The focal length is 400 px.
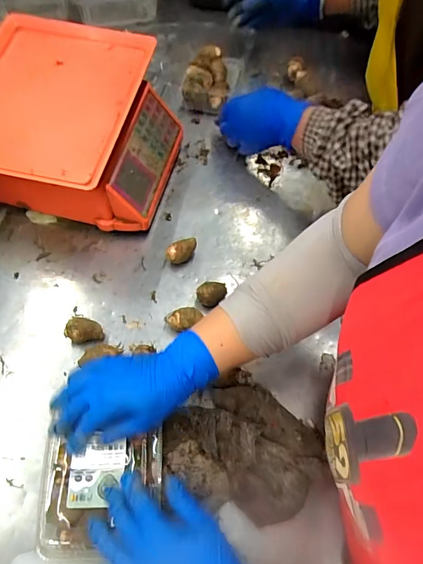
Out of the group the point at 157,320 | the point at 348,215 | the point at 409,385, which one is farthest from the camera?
the point at 157,320

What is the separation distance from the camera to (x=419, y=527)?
189 millimetres

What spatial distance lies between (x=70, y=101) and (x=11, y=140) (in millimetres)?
114

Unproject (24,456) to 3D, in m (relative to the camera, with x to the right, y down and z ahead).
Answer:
(-0.237, 0.220, 0.459)

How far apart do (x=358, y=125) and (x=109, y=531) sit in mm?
548

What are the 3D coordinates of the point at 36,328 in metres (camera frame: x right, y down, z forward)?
(-0.253, 0.069, 0.561)

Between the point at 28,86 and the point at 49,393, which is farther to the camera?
the point at 28,86

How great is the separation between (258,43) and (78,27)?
35.2cm

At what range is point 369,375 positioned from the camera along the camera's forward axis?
254 mm

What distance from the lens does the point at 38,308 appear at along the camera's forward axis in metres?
0.577

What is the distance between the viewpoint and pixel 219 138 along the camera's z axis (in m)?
0.744

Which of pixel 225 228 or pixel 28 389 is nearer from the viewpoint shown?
pixel 28 389

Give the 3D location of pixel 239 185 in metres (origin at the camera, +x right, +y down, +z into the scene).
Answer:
(0.046, -0.152, 0.703)

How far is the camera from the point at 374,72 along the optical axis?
0.608 metres

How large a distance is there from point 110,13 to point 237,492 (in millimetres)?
1003

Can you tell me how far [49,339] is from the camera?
1.799 ft

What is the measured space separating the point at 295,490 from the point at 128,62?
64.8cm

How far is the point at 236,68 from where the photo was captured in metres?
0.850

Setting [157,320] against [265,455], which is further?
[157,320]

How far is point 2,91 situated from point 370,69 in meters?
0.516

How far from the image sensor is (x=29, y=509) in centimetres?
42.5

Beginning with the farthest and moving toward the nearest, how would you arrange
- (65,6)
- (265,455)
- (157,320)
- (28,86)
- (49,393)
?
(65,6) > (28,86) > (157,320) > (49,393) > (265,455)

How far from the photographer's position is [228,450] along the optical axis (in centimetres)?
43.9
